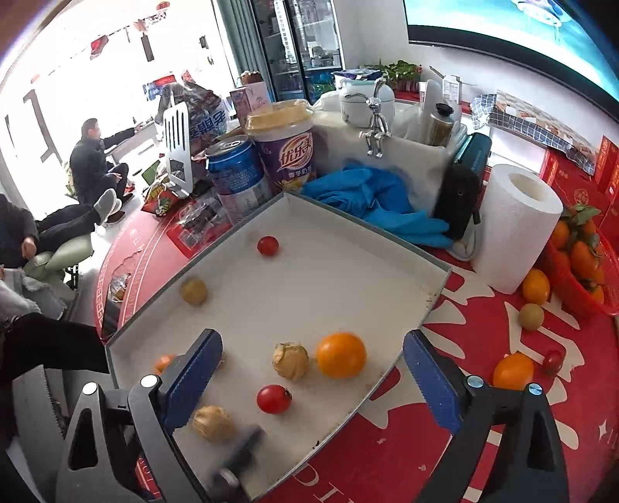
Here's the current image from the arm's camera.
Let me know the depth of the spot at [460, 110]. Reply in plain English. It's about 20.2 cm away.
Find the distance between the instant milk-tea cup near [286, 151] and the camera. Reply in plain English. It's 24.0 cm away.
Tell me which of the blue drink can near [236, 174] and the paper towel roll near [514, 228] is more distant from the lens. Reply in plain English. Probably the blue drink can.
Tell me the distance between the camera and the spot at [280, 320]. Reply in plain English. The camera is 20.7 cm from the spot at [280, 320].
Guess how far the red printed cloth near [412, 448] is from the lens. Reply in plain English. 12.1 cm.
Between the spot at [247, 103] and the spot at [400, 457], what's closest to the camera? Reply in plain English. I'd say the spot at [400, 457].
